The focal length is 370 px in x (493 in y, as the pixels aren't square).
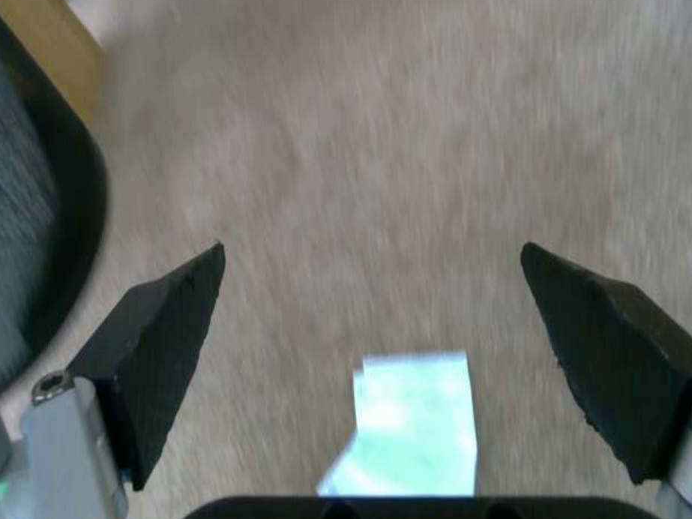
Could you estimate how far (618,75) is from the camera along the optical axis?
1.054 ft

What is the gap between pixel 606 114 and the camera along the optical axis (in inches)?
12.35

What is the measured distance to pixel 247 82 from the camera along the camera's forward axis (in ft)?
1.683

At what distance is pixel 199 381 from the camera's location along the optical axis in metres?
0.367

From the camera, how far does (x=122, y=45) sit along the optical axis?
0.703 m

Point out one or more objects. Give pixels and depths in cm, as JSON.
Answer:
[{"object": "pale blue mask", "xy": [405, 424], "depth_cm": 28.2}]

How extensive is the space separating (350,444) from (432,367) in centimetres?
8.1

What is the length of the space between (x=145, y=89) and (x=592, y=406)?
0.704 meters

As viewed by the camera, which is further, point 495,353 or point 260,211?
point 260,211

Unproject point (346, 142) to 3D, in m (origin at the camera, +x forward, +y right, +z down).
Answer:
(0.411, 0.000, -0.099)

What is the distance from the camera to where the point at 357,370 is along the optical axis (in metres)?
0.316

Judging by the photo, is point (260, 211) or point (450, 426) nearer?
point (450, 426)

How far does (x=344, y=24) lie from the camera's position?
48.2 centimetres

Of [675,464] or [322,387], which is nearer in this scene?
[675,464]

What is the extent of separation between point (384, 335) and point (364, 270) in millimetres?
54

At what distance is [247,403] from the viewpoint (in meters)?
0.341

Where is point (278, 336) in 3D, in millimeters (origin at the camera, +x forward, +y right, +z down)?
(355, -65, 56)

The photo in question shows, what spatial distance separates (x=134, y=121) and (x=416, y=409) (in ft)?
1.852
